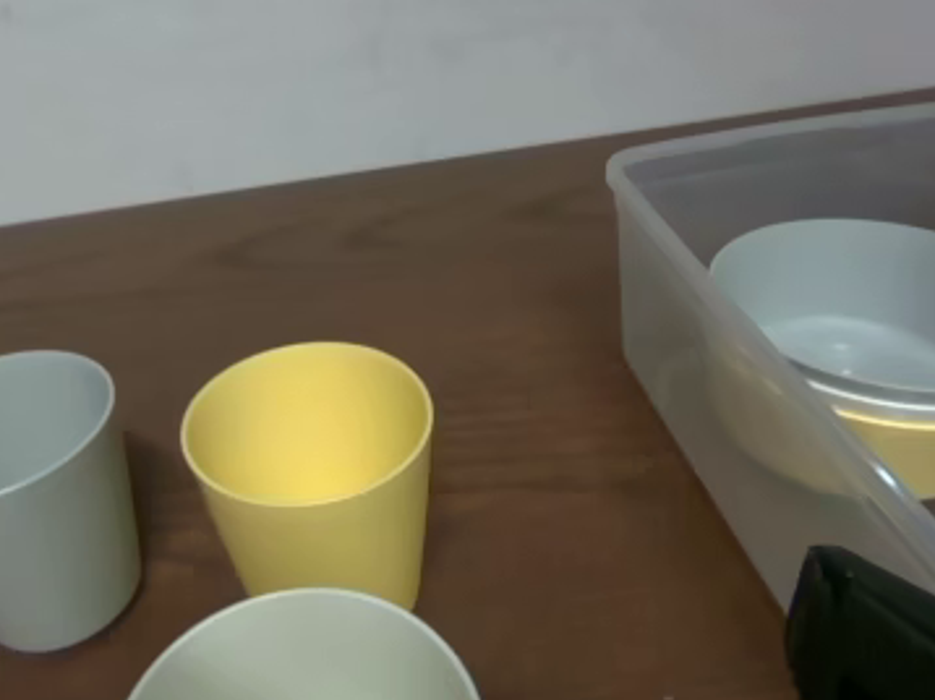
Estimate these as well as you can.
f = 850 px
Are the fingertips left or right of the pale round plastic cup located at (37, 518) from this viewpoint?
right
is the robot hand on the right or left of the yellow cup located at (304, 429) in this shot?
right
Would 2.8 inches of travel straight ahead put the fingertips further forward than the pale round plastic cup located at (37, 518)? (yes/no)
no
